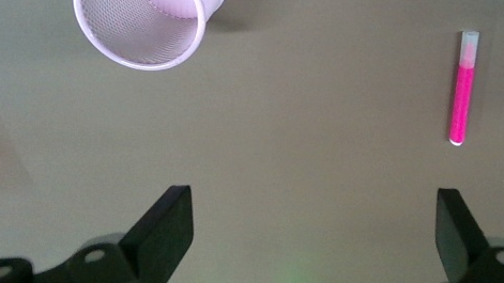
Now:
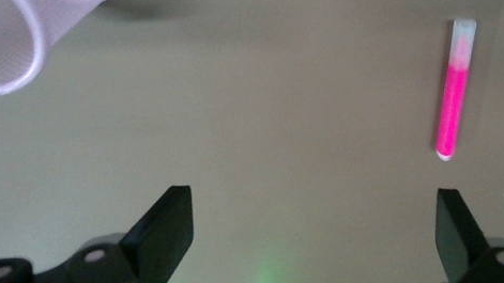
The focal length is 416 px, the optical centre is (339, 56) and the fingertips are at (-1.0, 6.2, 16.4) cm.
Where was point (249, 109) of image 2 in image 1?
[304, 106]
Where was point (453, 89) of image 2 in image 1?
[463, 86]
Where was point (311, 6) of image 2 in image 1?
[358, 20]
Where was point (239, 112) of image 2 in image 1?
[295, 108]
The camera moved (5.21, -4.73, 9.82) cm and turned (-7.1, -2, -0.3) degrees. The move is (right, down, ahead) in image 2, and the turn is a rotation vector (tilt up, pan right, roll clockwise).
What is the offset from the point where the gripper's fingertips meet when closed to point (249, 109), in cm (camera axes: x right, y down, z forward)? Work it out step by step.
In image 1: (304, 106)
Lens distortion: small
With the camera's turn undone = (304, 106) rotated by (7.1, 2, 0.3) degrees = (319, 54)
Disparity in x = 319 − 249 = 70 px
Pixels from centre = 319 − 339 = -20 px
Depth = (focal length × move right − pixels from centre × move ahead) ÷ disparity = (416 × 5.21 − (-20) × 9.82) ÷ 70 = (2167.36 − (-196.4)) ÷ 70 = 2363.76 ÷ 70 = 33.8 cm
Right of the camera = (x − centre x) × depth ÷ focal length = (249 − 339) × 33.8 ÷ 416 = -7.3 cm
Down from the camera = (y − centre y) × depth ÷ focal length = (109 − 56) × 33.8 ÷ 416 = 4.3 cm
From the fingertips = (right, down, depth) − fingertips = (-7.3, 4.3, 33.8) − (-1.0, 6.2, 16.4) = (-6.3, -1.9, 17.4) cm
Would closing now pinch that exact spot? no
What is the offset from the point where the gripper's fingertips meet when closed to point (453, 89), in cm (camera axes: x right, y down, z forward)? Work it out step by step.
In image 1: (463, 86)
Lens distortion: small
With the camera's turn undone = (463, 86) rotated by (7.1, 2, 0.3) degrees = (479, 35)
Disparity in y = 35 − 89 = -54 px
Pixels from centre = 35 − 56 = -21 px
Depth = (focal length × move down − pixels from centre × move ahead) ÷ disparity = (416 × (-4.73) − (-21) × 9.82) ÷ (-54) = (-1967.68 − (-206.22)) ÷ (-54) = -1761.46 ÷ (-54) = 32.6 cm
Right of the camera = (x − centre x) × depth ÷ focal length = (453 − 339) × 32.6 ÷ 416 = 8.9 cm
Down from the camera = (y − centre y) × depth ÷ focal length = (89 − 56) × 32.6 ÷ 416 = 2.6 cm
From the fingertips = (right, down, depth) − fingertips = (8.9, 2.6, 32.6) − (-1.0, 6.2, 16.4) = (9.9, -3.6, 16.2) cm
Would closing now pinch that exact spot? no
